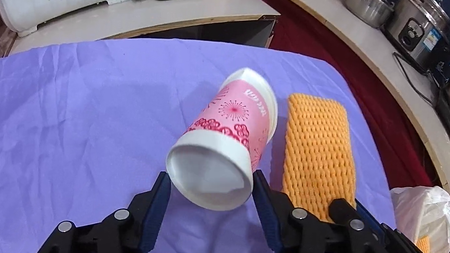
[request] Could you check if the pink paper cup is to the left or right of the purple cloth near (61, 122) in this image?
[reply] Right.
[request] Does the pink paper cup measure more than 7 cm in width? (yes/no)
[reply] No.
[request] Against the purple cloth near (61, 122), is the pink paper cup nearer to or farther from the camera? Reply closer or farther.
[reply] Closer.
